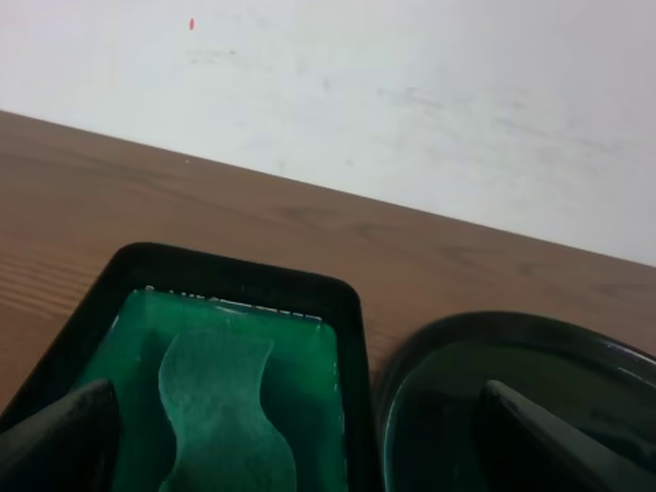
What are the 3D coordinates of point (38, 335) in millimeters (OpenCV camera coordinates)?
(-197, 61, 288)

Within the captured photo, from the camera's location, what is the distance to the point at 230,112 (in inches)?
22.07

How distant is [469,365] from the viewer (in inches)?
14.45

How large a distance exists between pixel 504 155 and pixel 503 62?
0.379 ft

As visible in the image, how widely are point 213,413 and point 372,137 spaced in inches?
16.87

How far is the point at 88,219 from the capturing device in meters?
0.414

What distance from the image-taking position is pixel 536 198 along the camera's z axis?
2.032ft

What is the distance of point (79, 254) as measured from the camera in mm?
368

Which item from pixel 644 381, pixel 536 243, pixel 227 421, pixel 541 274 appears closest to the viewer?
pixel 227 421

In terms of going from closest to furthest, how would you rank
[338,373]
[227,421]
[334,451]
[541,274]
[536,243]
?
1. [227,421]
2. [334,451]
3. [338,373]
4. [541,274]
5. [536,243]

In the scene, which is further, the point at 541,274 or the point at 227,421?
the point at 541,274

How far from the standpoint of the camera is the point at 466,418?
32.0 cm

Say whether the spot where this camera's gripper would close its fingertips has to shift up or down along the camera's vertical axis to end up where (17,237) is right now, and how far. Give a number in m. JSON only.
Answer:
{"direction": "up", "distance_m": 0.041}

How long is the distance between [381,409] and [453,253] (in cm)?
29.0

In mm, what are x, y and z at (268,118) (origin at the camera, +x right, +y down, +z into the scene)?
(-77, -163, 564)

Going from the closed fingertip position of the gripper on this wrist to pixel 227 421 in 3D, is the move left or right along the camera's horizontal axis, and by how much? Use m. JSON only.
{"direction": "left", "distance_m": 0.046}

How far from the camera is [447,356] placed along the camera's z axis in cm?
36.8

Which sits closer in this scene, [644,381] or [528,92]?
[644,381]

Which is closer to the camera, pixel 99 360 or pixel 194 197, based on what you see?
pixel 99 360

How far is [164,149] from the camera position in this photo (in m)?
0.590

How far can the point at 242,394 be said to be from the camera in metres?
0.249

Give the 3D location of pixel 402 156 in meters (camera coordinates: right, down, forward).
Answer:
(0.096, -0.117, 0.589)

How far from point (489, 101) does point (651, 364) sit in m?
0.327

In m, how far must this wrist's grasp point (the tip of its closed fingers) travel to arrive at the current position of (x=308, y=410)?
0.211

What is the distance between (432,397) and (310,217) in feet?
0.871

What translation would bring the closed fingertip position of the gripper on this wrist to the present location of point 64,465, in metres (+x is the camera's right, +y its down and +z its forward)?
(-0.038, 0.004, -0.022)

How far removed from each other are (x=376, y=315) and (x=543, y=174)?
347 millimetres
